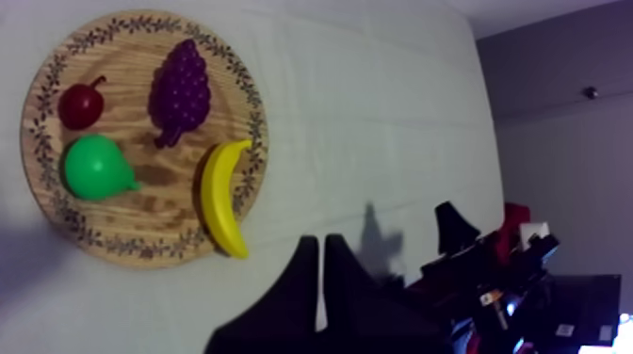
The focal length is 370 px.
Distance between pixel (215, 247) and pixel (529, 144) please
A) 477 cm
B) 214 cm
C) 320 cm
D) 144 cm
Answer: D)
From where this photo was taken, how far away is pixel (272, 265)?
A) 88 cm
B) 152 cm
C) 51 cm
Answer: C)
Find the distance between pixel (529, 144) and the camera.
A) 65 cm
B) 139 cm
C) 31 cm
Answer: B)
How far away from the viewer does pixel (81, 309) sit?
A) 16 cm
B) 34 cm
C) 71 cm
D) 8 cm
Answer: B)
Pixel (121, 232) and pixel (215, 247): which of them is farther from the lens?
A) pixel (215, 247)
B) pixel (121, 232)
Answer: A)
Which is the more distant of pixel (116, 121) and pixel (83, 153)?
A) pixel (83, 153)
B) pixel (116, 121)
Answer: B)
